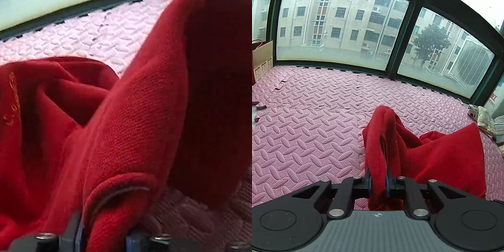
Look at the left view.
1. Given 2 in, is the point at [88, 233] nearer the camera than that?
No.
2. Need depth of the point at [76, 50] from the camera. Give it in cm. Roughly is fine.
~54 cm.
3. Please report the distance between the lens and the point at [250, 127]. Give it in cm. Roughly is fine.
~21 cm.
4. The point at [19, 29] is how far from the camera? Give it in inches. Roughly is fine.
~30 in.
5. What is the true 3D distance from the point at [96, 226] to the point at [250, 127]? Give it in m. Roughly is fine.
~0.14 m.
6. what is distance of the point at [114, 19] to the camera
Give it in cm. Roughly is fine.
~59 cm.
